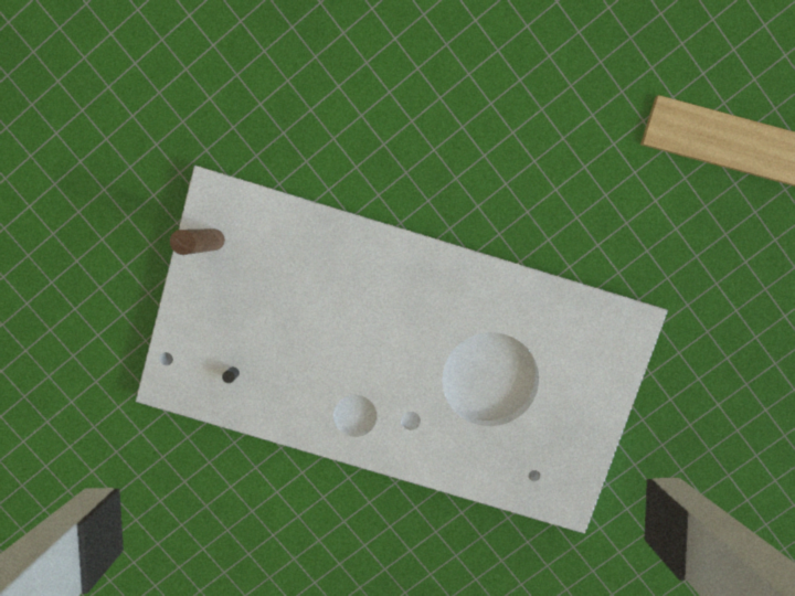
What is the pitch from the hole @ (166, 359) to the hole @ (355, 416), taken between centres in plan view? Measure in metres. 0.090 meters
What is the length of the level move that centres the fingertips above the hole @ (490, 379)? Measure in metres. 0.045 meters
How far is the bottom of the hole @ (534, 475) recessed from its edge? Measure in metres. 0.005 meters
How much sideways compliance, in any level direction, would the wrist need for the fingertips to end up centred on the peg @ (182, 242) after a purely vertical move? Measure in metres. 0.095 meters
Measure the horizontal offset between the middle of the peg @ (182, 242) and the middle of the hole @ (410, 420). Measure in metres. 0.121 meters
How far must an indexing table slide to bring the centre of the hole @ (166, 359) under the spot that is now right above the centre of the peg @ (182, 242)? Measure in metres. 0.060 meters
